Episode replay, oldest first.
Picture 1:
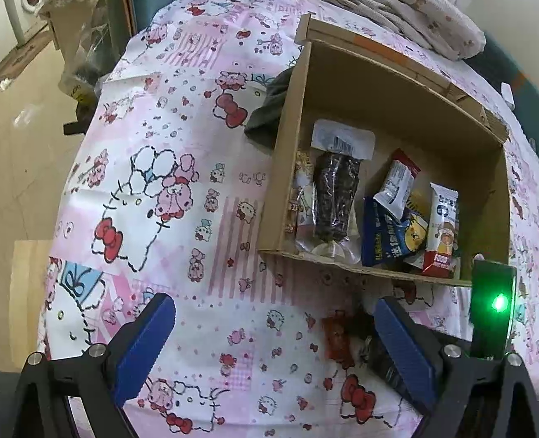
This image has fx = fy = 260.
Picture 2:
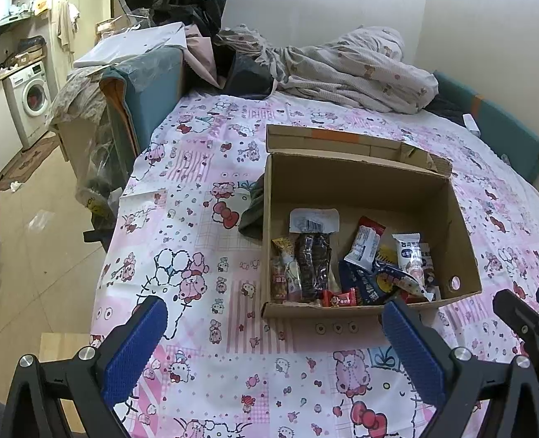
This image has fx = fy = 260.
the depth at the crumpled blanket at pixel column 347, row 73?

90.2 cm

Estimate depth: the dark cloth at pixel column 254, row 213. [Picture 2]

38.0 cm

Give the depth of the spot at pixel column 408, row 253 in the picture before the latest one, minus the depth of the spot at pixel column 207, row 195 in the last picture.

-19.4 cm

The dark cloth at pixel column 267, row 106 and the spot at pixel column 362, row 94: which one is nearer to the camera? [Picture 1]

the spot at pixel column 362, row 94

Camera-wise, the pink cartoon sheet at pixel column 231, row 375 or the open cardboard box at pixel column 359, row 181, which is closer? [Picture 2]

the pink cartoon sheet

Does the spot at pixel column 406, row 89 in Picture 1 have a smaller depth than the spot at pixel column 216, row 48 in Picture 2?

yes

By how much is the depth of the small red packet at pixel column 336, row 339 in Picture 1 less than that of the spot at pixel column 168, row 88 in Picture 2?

41.4 cm

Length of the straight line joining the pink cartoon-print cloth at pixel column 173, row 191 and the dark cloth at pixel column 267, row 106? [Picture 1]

14.3 cm

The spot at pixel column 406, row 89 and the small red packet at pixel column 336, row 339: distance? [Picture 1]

25.9 cm

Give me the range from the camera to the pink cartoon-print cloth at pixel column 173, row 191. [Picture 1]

24.5 cm

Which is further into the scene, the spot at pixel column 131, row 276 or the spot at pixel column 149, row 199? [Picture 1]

the spot at pixel column 149, row 199

